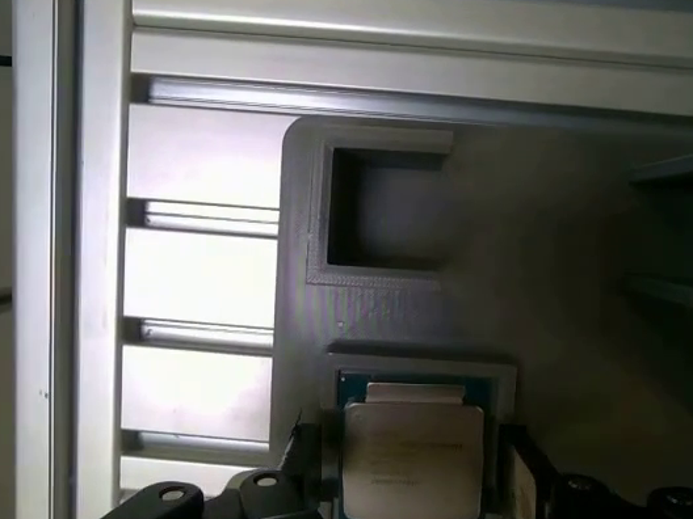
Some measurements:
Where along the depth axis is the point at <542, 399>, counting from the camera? ~162 mm
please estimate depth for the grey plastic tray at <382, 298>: ~162 mm
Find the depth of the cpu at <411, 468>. ~152 mm
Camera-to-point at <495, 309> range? ~161 mm
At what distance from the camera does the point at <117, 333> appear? ~177 mm
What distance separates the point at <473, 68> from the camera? ~163 mm
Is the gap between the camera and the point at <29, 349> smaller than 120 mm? no
